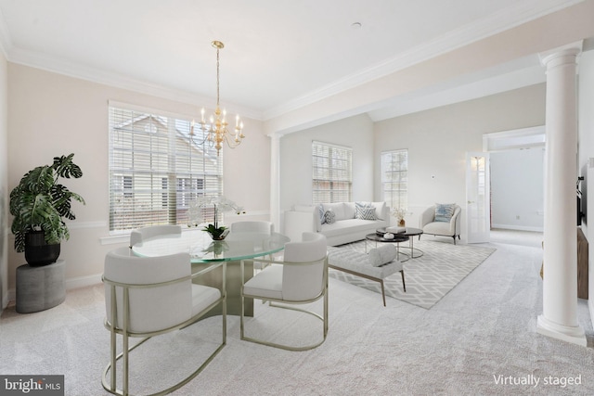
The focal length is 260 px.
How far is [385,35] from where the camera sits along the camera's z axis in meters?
2.76

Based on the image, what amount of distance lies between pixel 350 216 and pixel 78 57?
5.80m

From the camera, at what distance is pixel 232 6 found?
231 cm

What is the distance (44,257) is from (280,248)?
265cm

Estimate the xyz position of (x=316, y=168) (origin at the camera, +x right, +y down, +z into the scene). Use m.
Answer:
(0.49, -0.76, 6.74)

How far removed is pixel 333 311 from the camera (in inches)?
109

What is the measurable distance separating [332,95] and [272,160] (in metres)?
1.93

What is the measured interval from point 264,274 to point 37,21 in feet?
10.6

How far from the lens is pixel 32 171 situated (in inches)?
112

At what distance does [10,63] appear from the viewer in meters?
3.03

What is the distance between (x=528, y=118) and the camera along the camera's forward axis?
5.77 metres

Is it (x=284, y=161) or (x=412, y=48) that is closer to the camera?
(x=412, y=48)

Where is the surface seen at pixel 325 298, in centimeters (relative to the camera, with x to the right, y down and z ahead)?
(25, 87, 229)

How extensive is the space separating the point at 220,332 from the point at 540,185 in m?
9.73

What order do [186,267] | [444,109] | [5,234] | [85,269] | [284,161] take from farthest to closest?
1. [444,109]
2. [284,161]
3. [85,269]
4. [5,234]
5. [186,267]

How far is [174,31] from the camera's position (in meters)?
2.67

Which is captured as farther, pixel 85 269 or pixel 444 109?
pixel 444 109

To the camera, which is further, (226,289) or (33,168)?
(33,168)

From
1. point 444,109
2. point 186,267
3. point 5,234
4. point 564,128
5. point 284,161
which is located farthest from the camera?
point 444,109

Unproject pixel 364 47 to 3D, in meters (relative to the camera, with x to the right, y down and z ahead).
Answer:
(0.76, -1.70, 2.98)

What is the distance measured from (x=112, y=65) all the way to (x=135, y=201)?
1838mm

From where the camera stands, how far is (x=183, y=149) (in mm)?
4410

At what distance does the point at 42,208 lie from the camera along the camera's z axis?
264 cm
